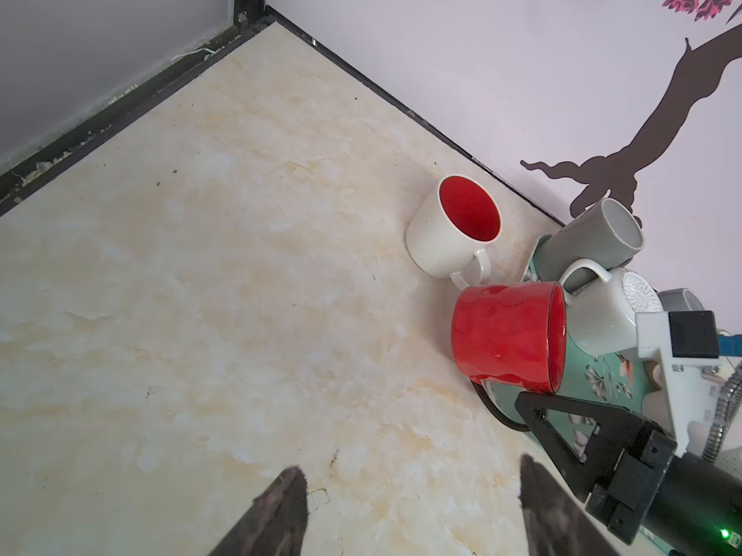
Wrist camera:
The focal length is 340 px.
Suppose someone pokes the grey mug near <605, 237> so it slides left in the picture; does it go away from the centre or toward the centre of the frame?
toward the centre
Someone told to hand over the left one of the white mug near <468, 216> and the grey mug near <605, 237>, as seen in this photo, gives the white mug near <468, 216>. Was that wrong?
no
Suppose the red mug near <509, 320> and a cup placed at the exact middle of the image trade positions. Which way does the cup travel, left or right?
right
